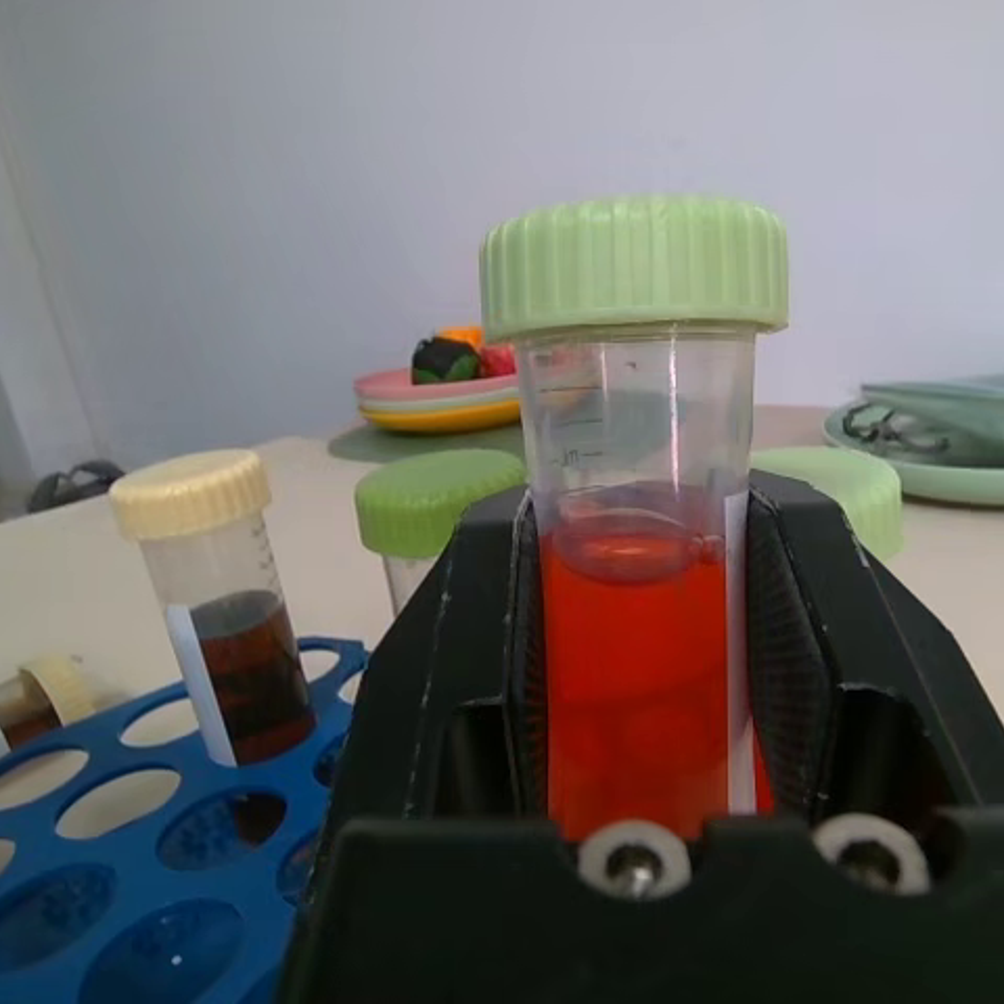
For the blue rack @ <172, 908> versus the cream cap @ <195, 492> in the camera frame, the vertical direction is down.
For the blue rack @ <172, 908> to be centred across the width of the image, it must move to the right.
